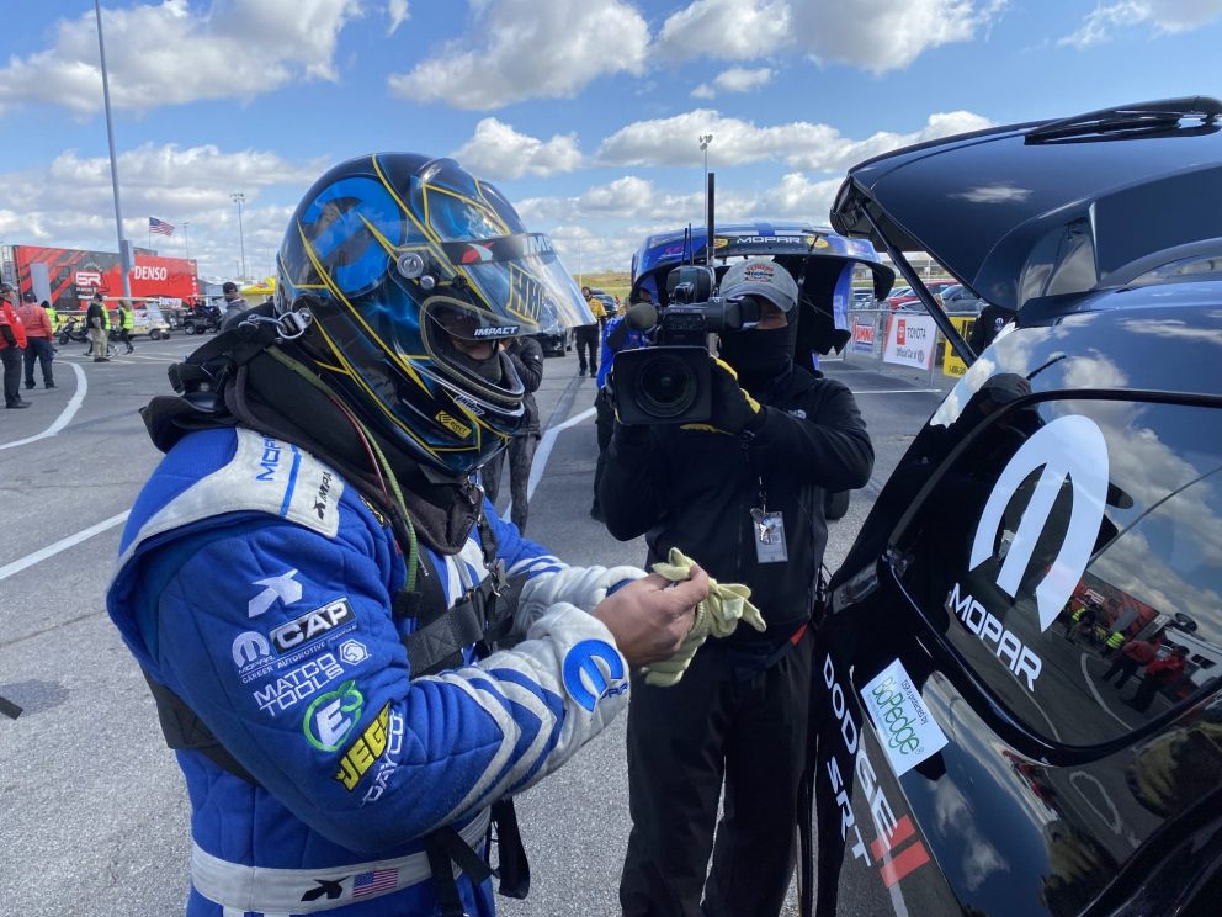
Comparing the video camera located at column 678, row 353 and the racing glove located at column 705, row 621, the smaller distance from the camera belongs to the racing glove.
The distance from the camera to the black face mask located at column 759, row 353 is 1.8 m.
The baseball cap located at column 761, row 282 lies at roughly 1.8 m from the camera.
